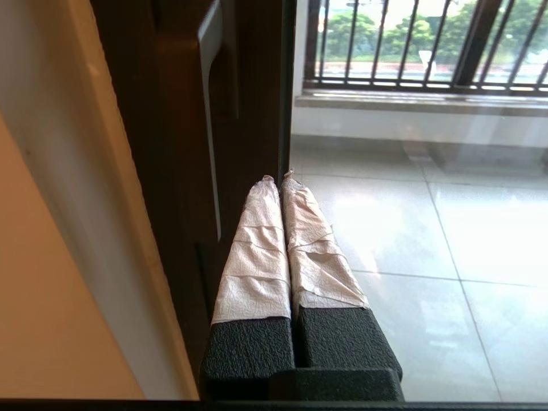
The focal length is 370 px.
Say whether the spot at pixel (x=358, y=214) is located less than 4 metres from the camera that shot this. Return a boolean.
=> true
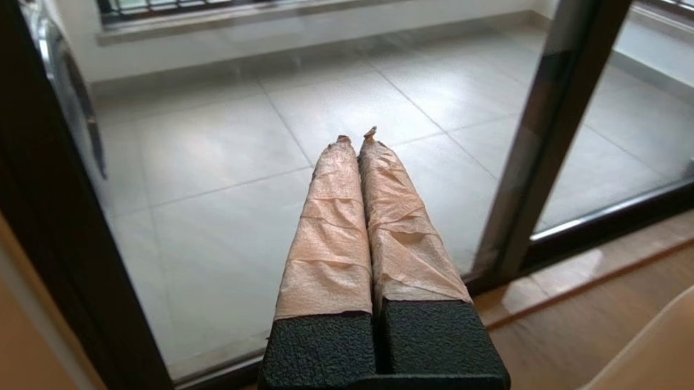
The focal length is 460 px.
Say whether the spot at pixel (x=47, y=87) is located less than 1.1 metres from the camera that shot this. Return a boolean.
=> true
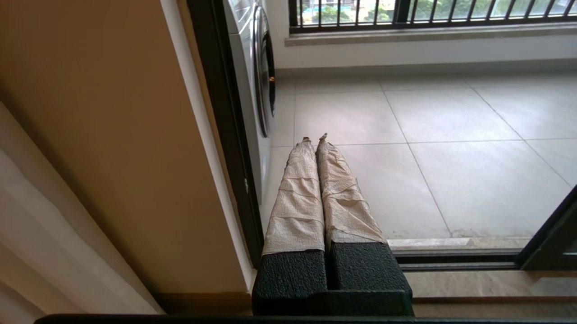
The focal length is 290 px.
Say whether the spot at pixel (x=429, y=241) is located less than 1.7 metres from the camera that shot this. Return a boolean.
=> true
